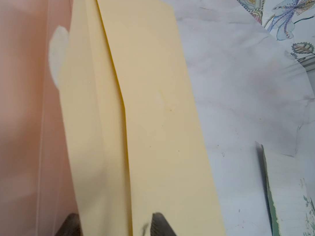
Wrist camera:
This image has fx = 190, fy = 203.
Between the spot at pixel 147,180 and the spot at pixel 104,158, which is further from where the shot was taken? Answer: The spot at pixel 147,180
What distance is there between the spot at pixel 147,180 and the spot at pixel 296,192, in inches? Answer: 12.1 in
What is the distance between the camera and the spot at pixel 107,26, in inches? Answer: 5.2 in
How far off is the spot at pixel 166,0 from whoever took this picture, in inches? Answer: 8.7 in
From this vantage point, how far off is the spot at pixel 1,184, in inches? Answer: 2.9 in
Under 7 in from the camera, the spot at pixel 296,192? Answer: No
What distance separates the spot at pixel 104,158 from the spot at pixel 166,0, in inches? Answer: 7.3 in
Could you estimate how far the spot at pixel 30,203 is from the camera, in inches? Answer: 3.1 in
